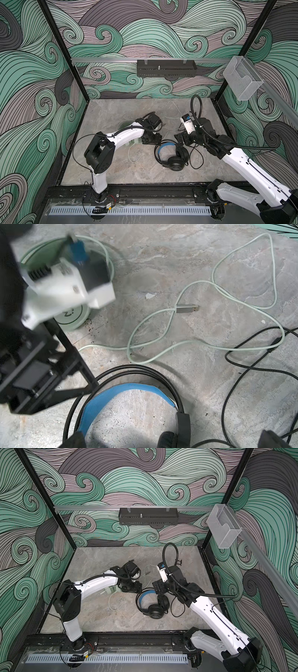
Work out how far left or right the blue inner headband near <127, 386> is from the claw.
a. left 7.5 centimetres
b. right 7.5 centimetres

a

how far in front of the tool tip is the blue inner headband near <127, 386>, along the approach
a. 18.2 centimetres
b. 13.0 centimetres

a

